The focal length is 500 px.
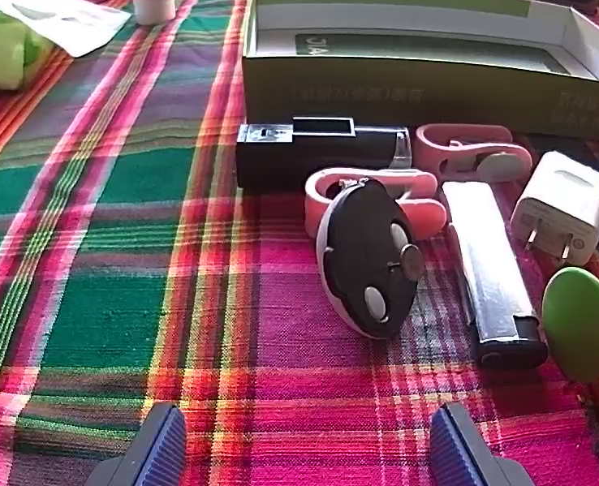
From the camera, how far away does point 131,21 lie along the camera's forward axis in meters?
0.37

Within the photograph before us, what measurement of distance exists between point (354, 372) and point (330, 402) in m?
0.01

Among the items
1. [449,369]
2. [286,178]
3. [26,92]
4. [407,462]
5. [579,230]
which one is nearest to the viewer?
[407,462]

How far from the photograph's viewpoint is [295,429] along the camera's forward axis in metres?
0.12

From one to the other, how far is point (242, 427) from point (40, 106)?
0.24 m

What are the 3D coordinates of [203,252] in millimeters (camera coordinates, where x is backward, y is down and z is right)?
(-170, 3, -33)

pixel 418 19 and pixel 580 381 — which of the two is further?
pixel 418 19

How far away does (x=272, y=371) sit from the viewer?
135 millimetres

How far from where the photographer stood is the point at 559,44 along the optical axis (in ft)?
1.10

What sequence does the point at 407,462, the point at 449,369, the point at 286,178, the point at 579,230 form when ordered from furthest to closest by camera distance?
1. the point at 286,178
2. the point at 579,230
3. the point at 449,369
4. the point at 407,462

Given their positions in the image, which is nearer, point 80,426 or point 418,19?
point 80,426

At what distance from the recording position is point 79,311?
151mm

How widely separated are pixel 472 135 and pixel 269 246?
10.1 centimetres

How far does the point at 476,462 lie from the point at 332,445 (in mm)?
44

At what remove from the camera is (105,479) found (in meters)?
0.08

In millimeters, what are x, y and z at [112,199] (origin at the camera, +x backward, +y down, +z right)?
(-194, -18, -76)

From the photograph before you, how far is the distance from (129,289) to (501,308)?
11.8 cm

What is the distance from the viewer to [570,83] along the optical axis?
0.690ft

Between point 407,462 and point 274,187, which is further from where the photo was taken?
point 274,187

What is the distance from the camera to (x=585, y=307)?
117 millimetres

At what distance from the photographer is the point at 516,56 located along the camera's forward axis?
1.011 ft

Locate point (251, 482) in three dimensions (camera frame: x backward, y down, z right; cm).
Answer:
(-11.1, 5.8, -1.2)

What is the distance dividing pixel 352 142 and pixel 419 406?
3.93 inches
